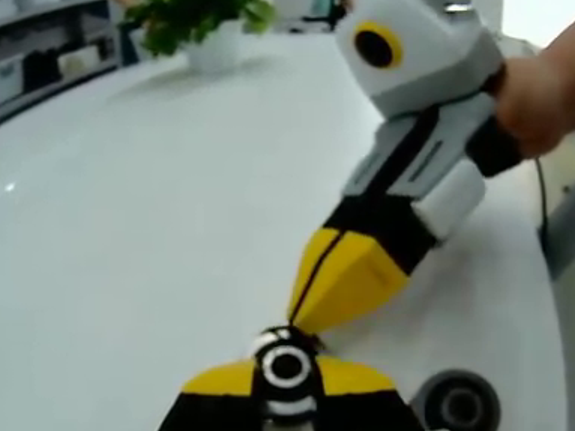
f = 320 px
How much distance separates the camera from point x=446, y=30? I need it in centimetres. A rough figure will do. Number only. -> 11
What distance separates point x=337, y=277 from point x=397, y=334? I need it in centimetres. A rough figure will do. Number only. -> 6
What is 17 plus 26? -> 43
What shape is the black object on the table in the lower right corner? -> It is round.
Give the depth of the point near x=285, y=368 relative to the camera. I need it in centimetres. A rough figure will do. Number only. -> 12
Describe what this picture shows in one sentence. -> A hand at the right holds a grey, black and yellow gripper-like device whose tip meets another yellow and black gripper at the bottom, above a white table with a potted plant in the background.
Say which is more distant from the camera: point x=337, y=277 or point x=234, y=356. -> point x=234, y=356
